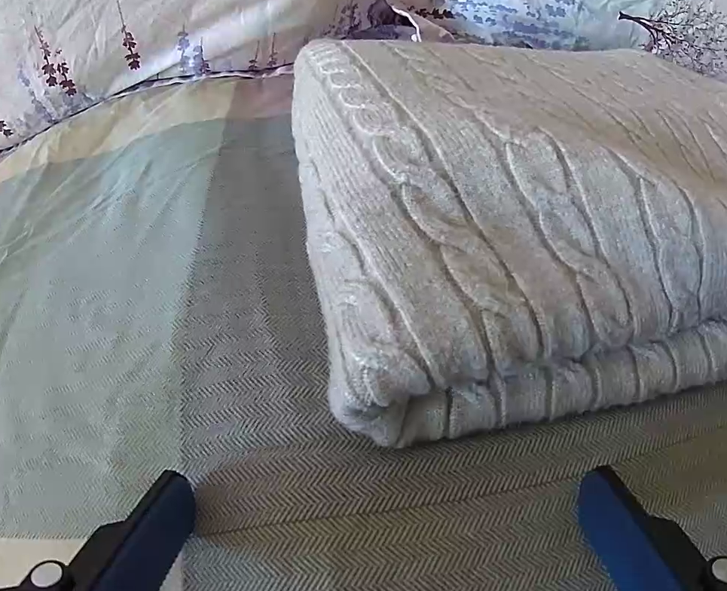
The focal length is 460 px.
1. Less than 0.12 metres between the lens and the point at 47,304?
No
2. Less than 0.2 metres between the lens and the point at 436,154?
Yes
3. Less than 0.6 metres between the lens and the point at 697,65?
Yes
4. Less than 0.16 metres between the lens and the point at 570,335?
Yes
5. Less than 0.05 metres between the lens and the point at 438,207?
No
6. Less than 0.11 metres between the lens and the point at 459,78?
No
